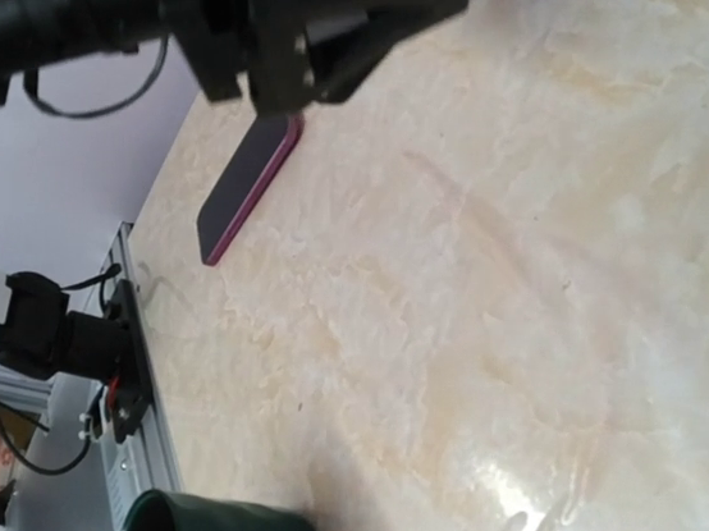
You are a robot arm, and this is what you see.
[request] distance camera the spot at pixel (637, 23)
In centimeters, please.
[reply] The depth is 26 centimeters.
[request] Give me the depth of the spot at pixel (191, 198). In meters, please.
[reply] Roughly 0.63 meters.
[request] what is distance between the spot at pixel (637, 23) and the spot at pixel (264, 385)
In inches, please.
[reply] About 12 inches apart.
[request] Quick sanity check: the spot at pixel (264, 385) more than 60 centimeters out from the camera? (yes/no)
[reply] no
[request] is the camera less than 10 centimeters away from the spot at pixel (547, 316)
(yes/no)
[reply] no
